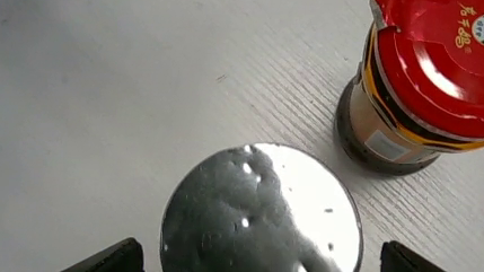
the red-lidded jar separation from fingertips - 91 millimetres
